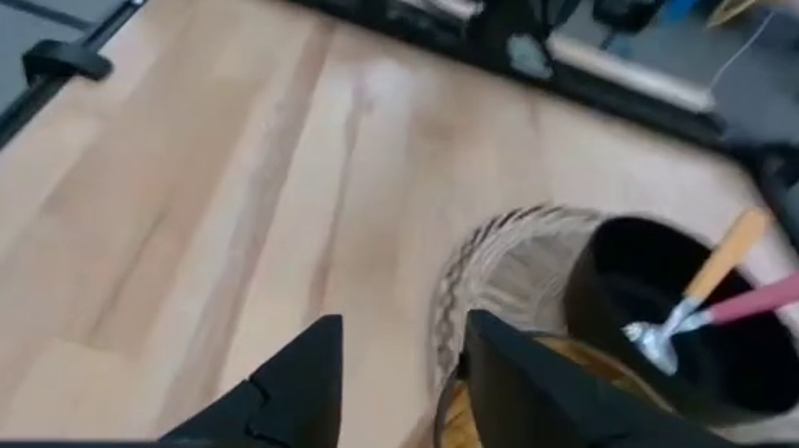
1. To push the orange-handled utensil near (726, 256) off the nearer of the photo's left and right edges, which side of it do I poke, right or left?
left
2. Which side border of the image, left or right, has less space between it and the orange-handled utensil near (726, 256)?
right
